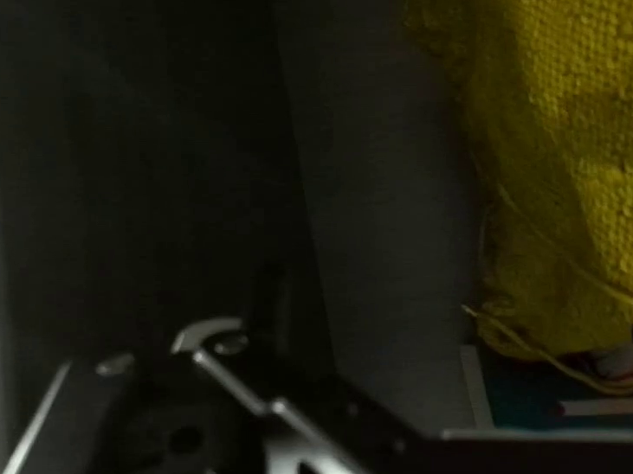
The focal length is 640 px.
Find the distance between the spot at pixel (130, 40) and the camera. Answer in m.
0.233 metres
Find the distance between the knobbly yellow cloth at pixel (599, 112) and the camera. Answer in m.
0.196 metres
Find the distance between the spot at pixel (449, 391) and the camera. Answer in m.
0.457 metres
Find the distance between the spot at pixel (320, 283) and the camera. Answer in m.
0.485 metres
Find the distance between the spot at pixel (339, 82) and the camera. Answer in m.
0.499 metres
Find the distance between the spot at pixel (205, 264) and the camera. Answer in m.
0.261 metres
